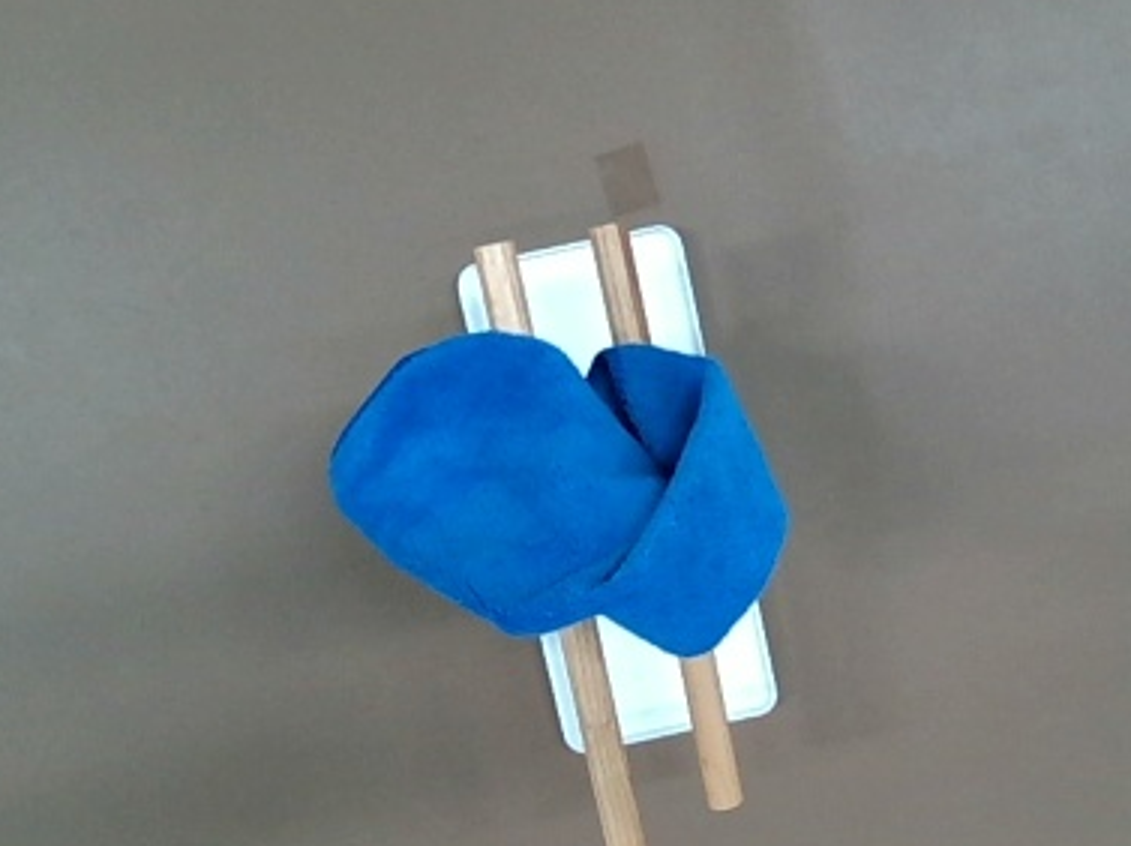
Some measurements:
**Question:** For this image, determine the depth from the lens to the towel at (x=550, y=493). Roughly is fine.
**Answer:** 15 in.

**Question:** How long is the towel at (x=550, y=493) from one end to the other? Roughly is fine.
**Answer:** 6 in.

